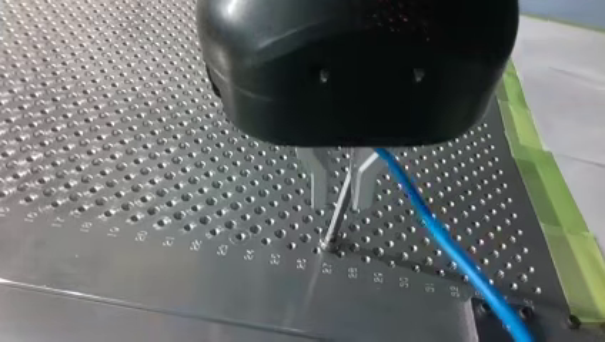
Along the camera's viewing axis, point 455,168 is 43.9 cm out.
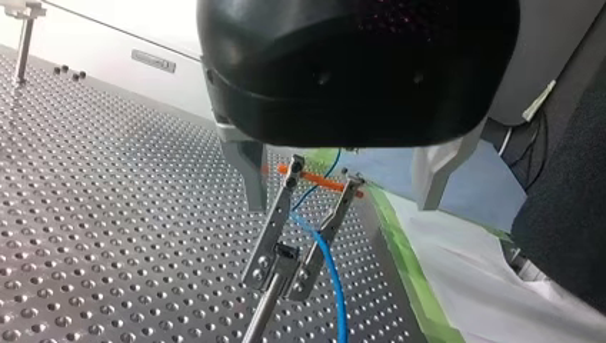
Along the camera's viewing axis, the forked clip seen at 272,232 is 18.7 cm out.
